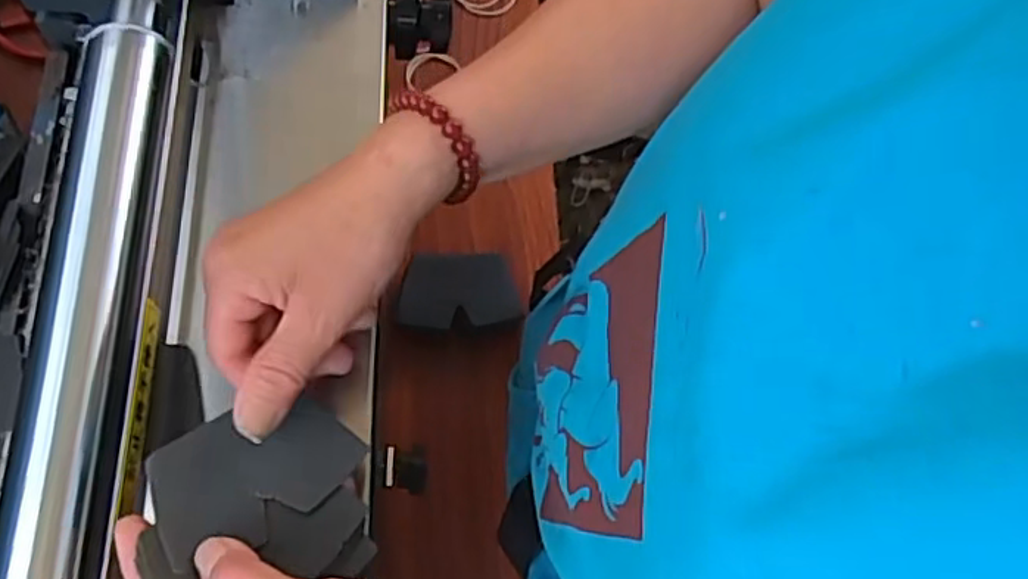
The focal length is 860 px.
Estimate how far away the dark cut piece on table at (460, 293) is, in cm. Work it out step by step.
Opposite edges: (396, 297), (524, 298)
Physical size ≈ 8.9 cm
Size in the image = √((524 - 396)² + (298 - 297)²) = 128 px
Depth = focal length · physical size / size in the image = 860 · 8.9 / 128 = 59.8 cm
